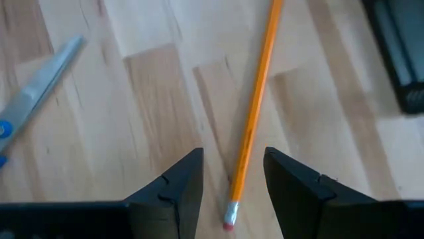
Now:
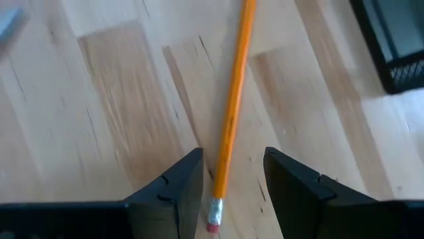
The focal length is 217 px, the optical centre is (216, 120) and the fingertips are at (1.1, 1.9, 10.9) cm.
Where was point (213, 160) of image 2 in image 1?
[232, 167]
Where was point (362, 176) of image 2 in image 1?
[369, 181]
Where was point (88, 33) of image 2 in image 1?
[132, 54]
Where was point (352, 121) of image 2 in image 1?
[365, 139]
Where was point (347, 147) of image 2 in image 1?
[358, 161]
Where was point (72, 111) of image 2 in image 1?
[116, 118]
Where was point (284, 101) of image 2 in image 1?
[299, 118]
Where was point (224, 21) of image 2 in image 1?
[247, 43]
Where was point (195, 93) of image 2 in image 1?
[218, 108]
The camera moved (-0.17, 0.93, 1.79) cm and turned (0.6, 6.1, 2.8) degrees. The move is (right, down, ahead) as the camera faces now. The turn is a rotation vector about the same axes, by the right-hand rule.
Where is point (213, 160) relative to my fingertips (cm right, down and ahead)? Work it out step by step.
Match in image 1: (232, 167)
Lens distortion: small
Corrected for the turn = (232, 167) rotated by (-0.6, -6.1, -2.8) degrees = (211, 169)
Disparity in y = 169 − 160 = 9 px, too small to triangulate
Estimated depth ≈ 12.7 cm
Right of the camera = (x − centre x) × depth / focal length = (213 − 216) × 12.7 / 217 = -0.2 cm
Down from the camera = (y − centre y) × depth / focal length = (160 − 120) × 12.7 / 217 = 2.3 cm
Offset = (right, down, depth) − fingertips = (-0.2, 2.3, 12.7) − (1.1, 1.9, 10.9) = (-1.3, 0.4, 1.8) cm
Is that point where the fingertips would close? maybe
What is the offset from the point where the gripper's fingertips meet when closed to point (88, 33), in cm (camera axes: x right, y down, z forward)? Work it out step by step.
Match in image 1: (132, 54)
Lens distortion: small
Corrected for the turn = (132, 54) rotated by (-0.6, -6.1, -2.8) degrees = (101, 58)
Disparity in y = 58 − 33 = 25 px
Pixels from centre = 58 − 120 = -62 px
Depth = (focal length × move down − pixels from centre × move ahead) / disparity = (217 × 0.93 − (-62) × 1.79) / 25 = (201.81 − (-110.98)) / 25 = 312.79 / 25 = 12.5 cm
Right of the camera = (x − centre x) × depth / focal length = (88 − 216) × 12.5 / 217 = -7.4 cm
Down from the camera = (y − centre y) × depth / focal length = (33 − 120) × 12.5 / 217 = -5.0 cm
Offset = (right, down, depth) − fingertips = (-7.4, -5.0, 12.5) − (1.1, 1.9, 10.9) = (-8.5, -6.9, 1.6) cm
Is that point where the fingertips would close? no
